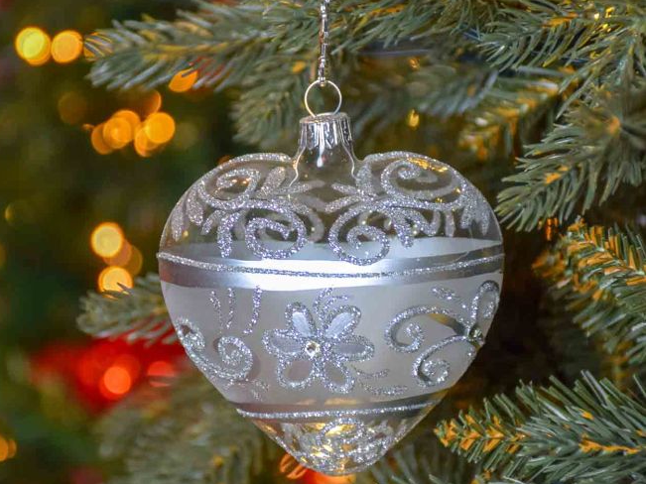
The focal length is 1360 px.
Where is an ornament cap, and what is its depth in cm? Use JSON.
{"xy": [325, 146], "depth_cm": 31.7}
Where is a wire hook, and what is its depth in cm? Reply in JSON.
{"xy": [323, 40], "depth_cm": 31.6}
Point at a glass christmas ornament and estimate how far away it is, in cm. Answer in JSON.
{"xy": [333, 286], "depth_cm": 29.2}
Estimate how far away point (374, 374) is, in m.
0.301
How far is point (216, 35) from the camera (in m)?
0.365
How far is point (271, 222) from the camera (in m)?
0.301
